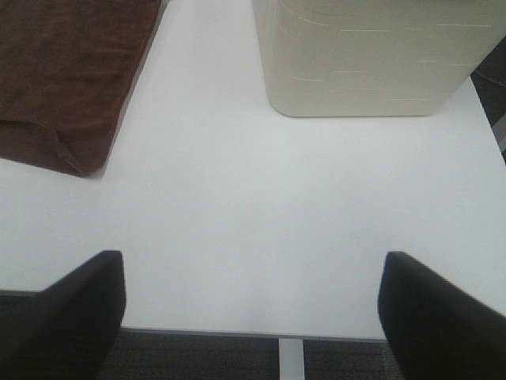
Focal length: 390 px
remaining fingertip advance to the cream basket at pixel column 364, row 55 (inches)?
Approximately 11.5 in.

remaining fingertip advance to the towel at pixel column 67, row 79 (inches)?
Approximately 14.9 in.

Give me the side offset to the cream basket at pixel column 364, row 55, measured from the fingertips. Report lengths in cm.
Looks like 11.2 cm right.

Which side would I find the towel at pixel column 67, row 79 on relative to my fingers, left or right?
Easy: left.

